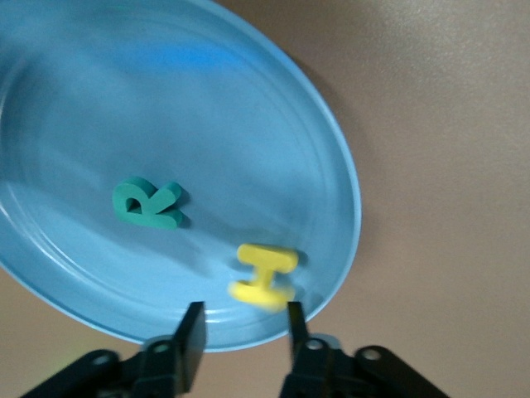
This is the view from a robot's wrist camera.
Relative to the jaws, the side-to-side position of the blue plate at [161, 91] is 3 cm to the left.
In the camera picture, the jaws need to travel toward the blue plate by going up.
